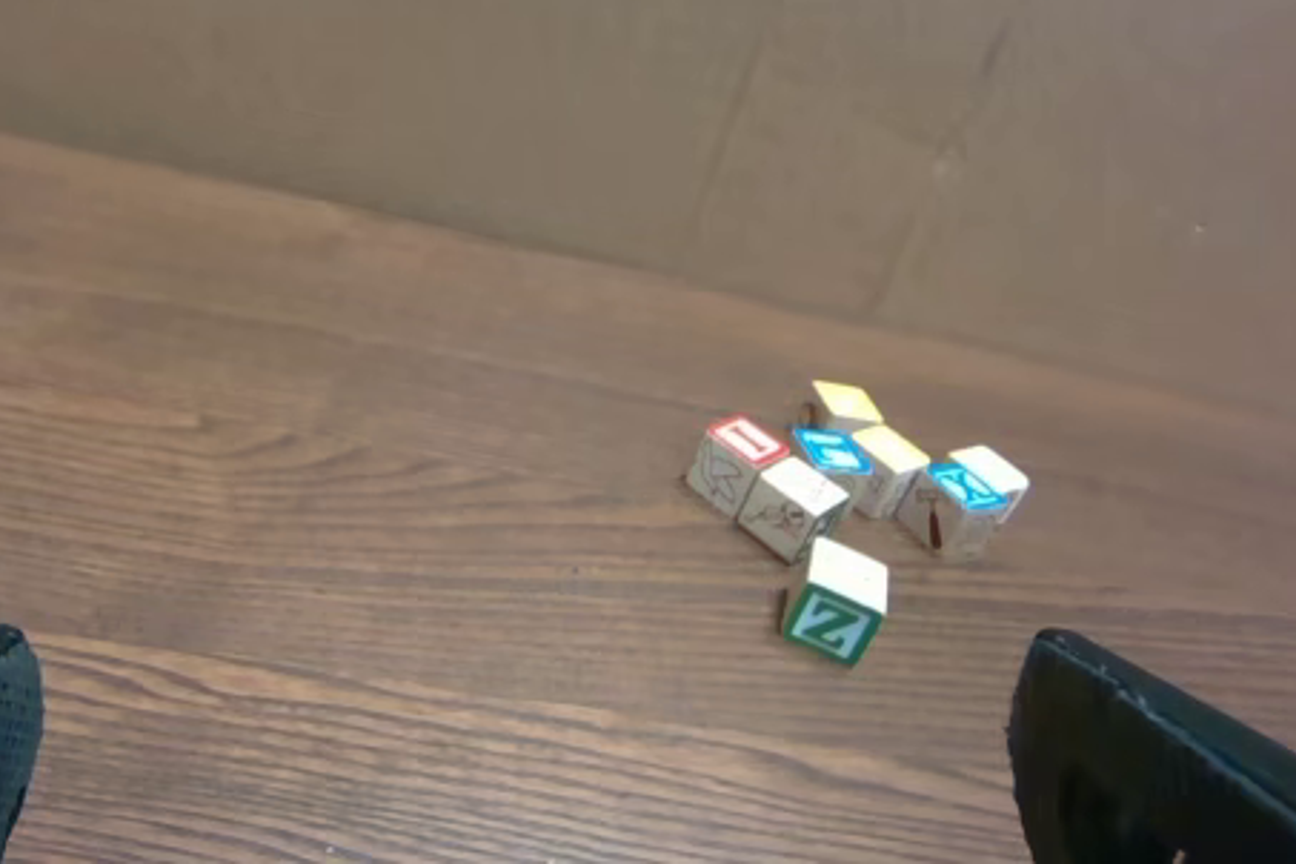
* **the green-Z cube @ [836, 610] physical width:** 3.1 cm
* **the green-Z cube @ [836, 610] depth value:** 34.5 cm
